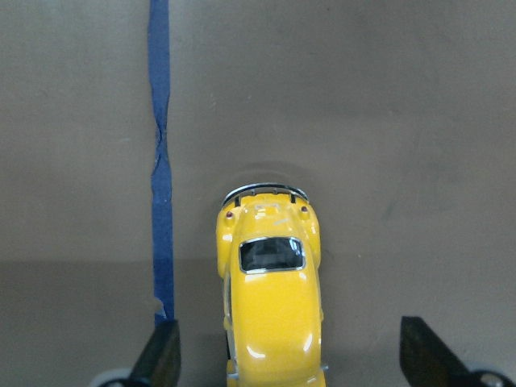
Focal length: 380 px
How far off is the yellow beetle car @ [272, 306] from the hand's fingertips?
It's 17 mm.
